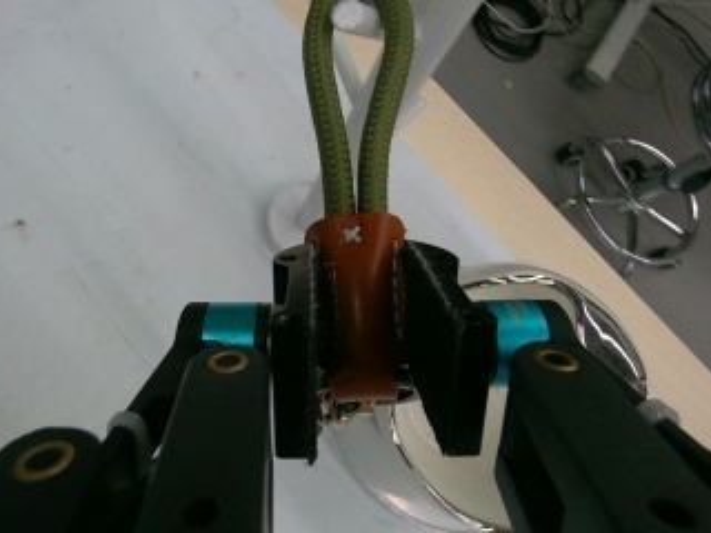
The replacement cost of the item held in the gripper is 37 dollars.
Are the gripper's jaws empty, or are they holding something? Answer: The gripper's jaws are holding something.
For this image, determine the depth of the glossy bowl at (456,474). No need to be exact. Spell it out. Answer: Twenty-four centimetres.
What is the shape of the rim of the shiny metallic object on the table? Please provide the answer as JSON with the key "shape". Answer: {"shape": "round"}
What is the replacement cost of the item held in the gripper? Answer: The replacement cost of the item held in the gripper is 37 dollars.
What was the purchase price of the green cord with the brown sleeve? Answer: The photo cannot show that.
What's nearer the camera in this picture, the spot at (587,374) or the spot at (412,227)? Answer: The spot at (587,374).
